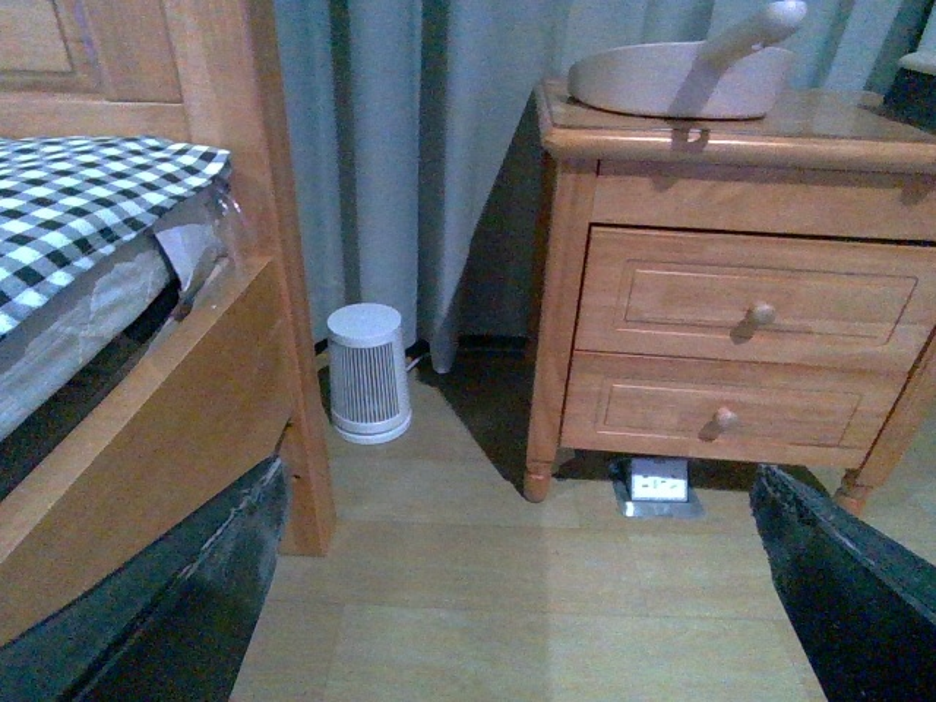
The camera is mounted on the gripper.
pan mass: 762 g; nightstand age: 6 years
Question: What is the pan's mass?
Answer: The pan's mass is 762 g.

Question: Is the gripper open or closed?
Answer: The gripper is open, with its two fingers wide apart.

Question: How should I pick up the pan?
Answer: Grasp it firmly by its handle and lift it slowly, keeping it level.

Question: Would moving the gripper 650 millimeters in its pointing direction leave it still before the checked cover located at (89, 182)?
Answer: No.

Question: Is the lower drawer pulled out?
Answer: No, the lower drawer is shut.

